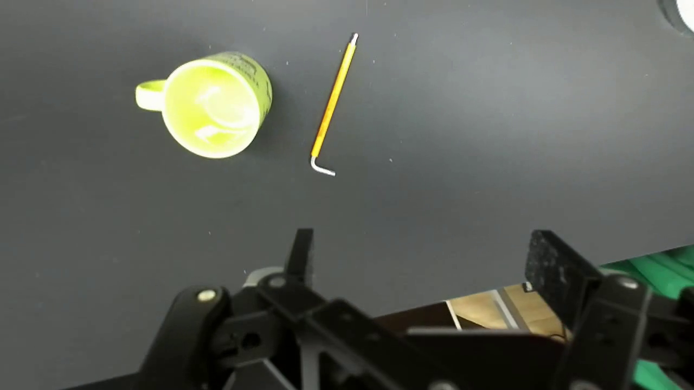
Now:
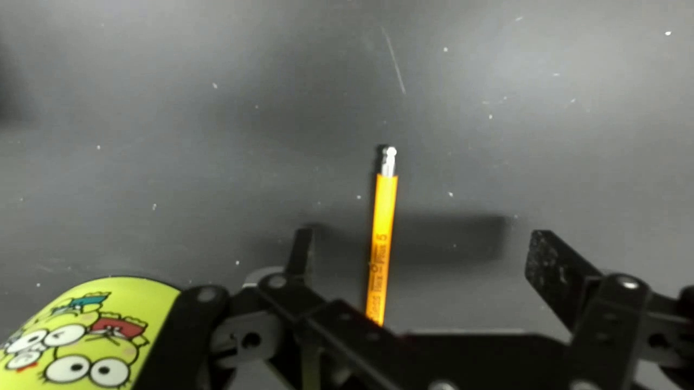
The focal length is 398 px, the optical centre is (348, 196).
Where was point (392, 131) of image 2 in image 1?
[358, 30]
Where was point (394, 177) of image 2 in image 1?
[354, 48]
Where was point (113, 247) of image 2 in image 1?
[242, 42]
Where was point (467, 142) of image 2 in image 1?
[385, 43]
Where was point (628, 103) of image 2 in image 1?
[448, 47]
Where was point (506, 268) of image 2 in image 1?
[388, 103]
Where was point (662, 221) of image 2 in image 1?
[454, 103]
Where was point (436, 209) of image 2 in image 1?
[367, 67]
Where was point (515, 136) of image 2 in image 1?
[403, 47]
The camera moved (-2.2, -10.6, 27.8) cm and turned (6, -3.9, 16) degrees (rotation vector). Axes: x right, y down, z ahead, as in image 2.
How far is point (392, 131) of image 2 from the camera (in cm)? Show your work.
Match in image 1: (358, 30)
Lens distortion: small
With the camera's turn undone = (358, 30) rotated by (-6, 3.9, -16) degrees = (345, 76)
Parallax in y = 76 - 131 = -55 px
Pixels from centre = 76 - 196 = -120 px
Depth = (focal length * move down - pixels from centre * move ahead) / parallax = (398 * (-10.6) - (-120) * 27.8) / (-55) = (-4218.8 - (-3336)) / (-55) = -882.8 / (-55) = 16.1 cm
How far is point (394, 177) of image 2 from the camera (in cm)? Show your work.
Match in image 1: (354, 48)
Lens distortion: small
With the camera's turn undone = (354, 48) rotated by (-6, 3.9, -16) degrees = (346, 94)
Parallax in y = 94 - 177 = -83 px
Pixels from centre = 94 - 196 = -102 px
Depth = (focal length * move down - pixels from centre * move ahead) / parallax = (398 * (-10.6) - (-102) * 27.8) / (-83) = (-4218.8 - (-2835.6)) / (-83) = -1383.2 / (-83) = 16.7 cm
